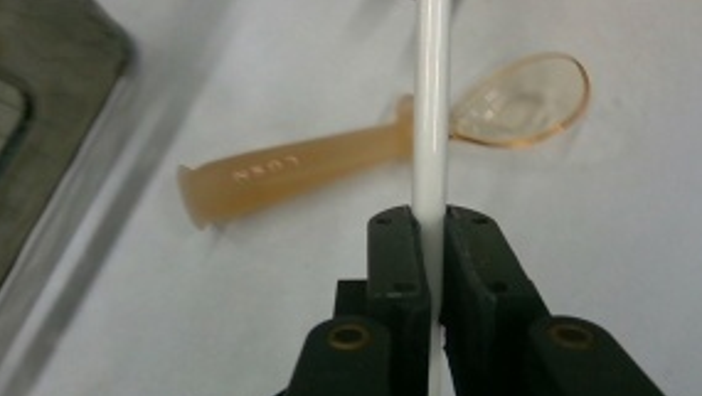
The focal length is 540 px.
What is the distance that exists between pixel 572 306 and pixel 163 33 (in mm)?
164

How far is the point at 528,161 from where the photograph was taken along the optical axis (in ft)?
0.572

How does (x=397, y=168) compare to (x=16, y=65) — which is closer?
(x=16, y=65)

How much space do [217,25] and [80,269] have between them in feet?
0.305

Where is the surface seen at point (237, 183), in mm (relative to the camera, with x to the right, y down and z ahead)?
(-34, -4, 164)

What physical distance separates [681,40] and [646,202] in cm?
5.9

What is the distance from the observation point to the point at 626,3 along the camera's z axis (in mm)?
181

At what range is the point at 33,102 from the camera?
0.152 metres

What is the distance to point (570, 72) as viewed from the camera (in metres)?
0.178

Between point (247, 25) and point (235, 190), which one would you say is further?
point (247, 25)

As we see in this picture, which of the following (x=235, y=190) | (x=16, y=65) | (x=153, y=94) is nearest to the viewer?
(x=16, y=65)

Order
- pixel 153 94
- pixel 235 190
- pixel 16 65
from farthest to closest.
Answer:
pixel 153 94 → pixel 235 190 → pixel 16 65

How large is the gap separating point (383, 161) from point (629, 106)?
0.086 m

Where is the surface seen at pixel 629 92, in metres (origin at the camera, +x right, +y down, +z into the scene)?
(0.094, -0.036, 0.176)

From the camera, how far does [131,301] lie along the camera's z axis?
0.572ft

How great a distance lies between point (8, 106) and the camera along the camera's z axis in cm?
14.4

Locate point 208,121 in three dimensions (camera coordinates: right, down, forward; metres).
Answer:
(-0.047, -0.025, 0.183)

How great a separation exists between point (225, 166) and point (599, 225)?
12.1cm

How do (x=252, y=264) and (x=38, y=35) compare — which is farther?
(x=252, y=264)

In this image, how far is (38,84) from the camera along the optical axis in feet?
0.492

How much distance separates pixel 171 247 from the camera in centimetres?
17.7

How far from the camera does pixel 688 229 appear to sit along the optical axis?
0.168 m

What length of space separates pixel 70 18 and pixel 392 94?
0.316 ft
